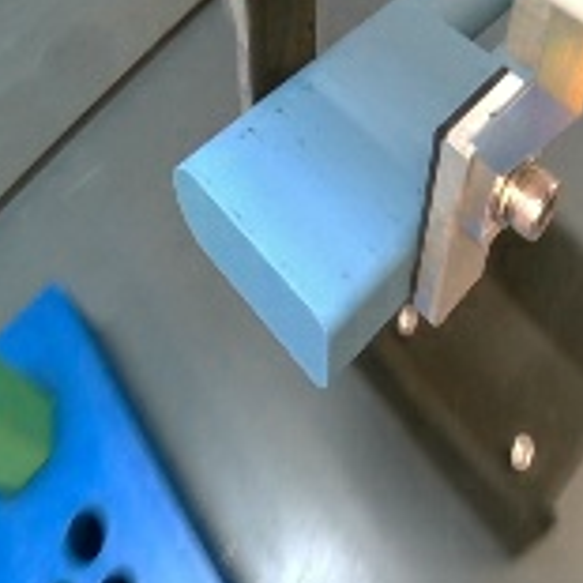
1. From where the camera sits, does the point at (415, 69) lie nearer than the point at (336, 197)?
No.
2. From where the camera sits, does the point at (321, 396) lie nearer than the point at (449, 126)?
No.
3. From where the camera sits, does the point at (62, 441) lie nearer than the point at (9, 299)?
Yes.
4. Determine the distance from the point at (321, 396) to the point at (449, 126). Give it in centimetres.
22 centimeters.
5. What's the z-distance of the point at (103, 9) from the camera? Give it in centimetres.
39 centimeters.
